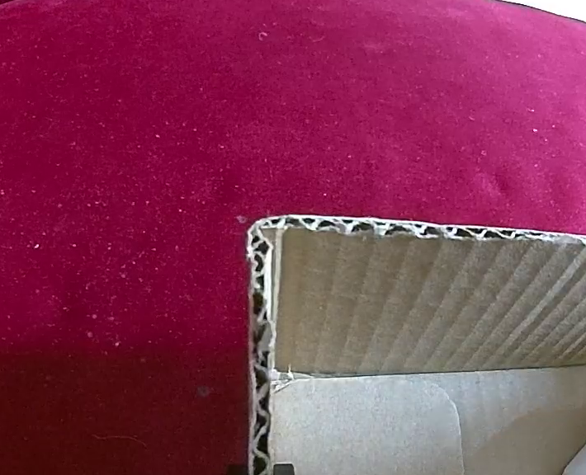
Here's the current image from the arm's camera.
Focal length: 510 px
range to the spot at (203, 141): 19.8 cm
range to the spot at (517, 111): 22.5 cm
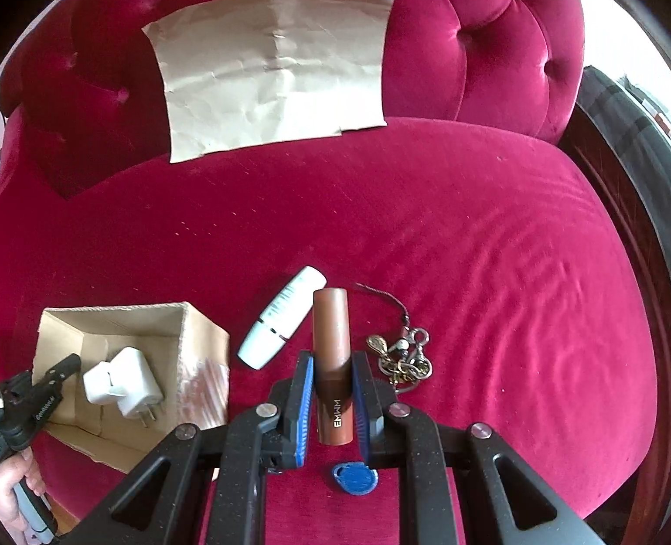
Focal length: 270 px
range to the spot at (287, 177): 28.2 cm
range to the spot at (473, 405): 17.4 cm
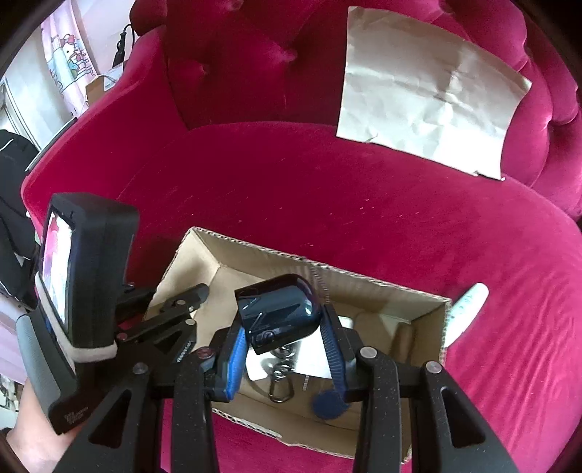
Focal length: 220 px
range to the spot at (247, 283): 22.0 cm
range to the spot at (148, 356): 9.9 cm
